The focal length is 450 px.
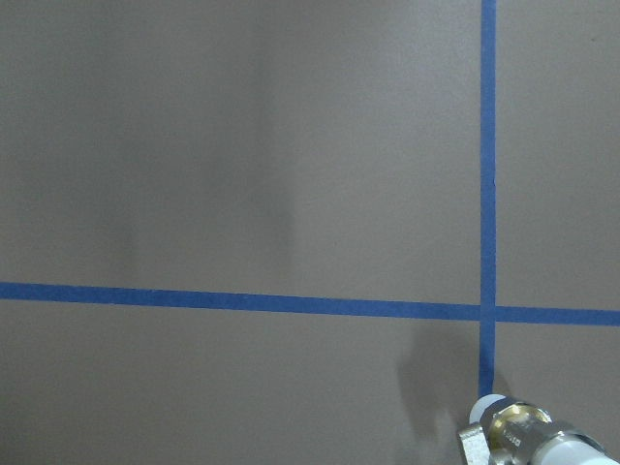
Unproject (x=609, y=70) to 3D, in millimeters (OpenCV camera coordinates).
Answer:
(204, -112, 304)

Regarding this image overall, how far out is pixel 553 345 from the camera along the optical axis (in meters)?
0.291

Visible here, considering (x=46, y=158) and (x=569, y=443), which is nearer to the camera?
(x=569, y=443)

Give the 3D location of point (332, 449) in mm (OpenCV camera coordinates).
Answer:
(14, 133, 278)

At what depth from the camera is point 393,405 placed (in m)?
0.282

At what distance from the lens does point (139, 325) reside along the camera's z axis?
0.275 meters

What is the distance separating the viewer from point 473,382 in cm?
28.6

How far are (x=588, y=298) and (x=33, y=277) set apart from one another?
0.352m

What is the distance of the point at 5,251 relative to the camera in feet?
0.894

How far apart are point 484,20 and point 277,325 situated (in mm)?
244

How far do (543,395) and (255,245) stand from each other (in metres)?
0.209

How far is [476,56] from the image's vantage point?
0.299 m

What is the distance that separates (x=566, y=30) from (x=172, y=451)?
0.375 m

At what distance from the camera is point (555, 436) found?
21.4 cm

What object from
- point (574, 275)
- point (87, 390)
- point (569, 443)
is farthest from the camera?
point (574, 275)

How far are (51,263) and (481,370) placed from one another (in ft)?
0.906

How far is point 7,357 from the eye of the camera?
269mm

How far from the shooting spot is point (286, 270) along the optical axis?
11.13 inches

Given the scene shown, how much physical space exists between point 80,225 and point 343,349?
180 mm

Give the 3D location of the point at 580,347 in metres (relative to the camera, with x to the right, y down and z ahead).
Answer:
(0.176, 0.074, 0.292)

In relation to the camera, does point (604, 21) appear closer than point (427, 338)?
No

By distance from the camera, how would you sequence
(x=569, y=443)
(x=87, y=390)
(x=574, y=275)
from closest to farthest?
(x=569, y=443) → (x=87, y=390) → (x=574, y=275)

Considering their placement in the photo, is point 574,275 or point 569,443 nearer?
point 569,443
